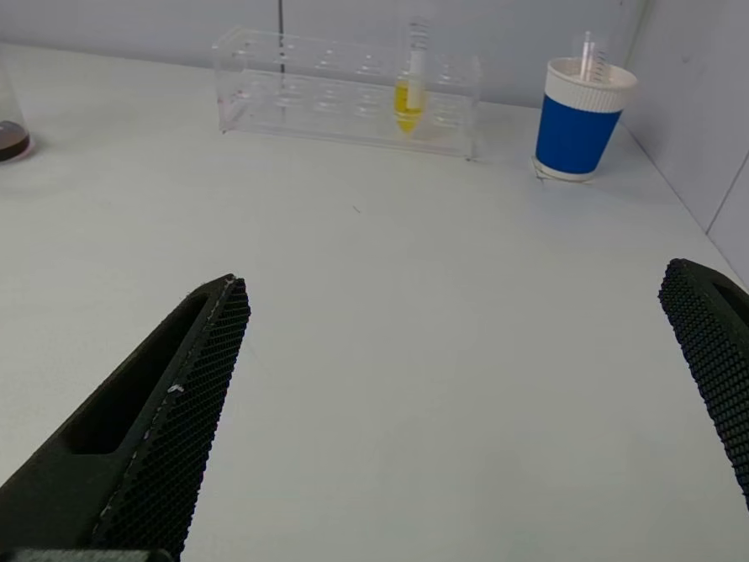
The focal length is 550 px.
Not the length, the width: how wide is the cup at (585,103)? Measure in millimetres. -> 63
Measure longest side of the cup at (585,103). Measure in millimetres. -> 89
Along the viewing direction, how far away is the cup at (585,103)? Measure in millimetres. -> 456
